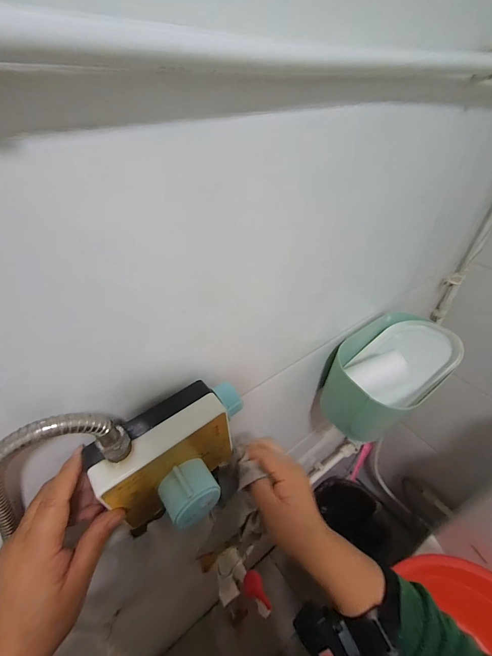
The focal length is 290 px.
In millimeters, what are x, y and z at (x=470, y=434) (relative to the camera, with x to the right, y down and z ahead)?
(634, 301, 840)

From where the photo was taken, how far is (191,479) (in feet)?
0.85

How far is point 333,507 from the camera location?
3.291 ft

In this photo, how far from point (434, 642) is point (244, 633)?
3.302ft

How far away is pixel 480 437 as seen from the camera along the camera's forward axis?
2.688ft

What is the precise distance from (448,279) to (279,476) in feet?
1.93

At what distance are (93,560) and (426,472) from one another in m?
1.09

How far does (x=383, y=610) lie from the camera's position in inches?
10.60

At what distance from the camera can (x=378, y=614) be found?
0.27m

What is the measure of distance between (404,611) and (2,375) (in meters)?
0.39

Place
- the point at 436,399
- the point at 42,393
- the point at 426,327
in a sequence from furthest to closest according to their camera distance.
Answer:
the point at 436,399 → the point at 426,327 → the point at 42,393

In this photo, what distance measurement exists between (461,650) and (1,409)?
425 millimetres

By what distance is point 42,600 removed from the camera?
194mm

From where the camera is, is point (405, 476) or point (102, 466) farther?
point (405, 476)

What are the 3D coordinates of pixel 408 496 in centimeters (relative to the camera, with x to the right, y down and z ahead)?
(58.9, 61.2, 107.0)

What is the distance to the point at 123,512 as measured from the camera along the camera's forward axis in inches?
9.41

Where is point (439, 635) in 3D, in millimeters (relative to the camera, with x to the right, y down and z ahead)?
(173, 276, 264)

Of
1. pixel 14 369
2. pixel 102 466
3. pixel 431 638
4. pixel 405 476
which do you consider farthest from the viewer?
pixel 405 476

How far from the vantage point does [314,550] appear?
0.28 m

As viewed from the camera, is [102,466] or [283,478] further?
[283,478]

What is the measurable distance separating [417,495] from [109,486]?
3.802 feet

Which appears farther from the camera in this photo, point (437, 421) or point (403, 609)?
point (437, 421)

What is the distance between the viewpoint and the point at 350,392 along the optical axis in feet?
1.43
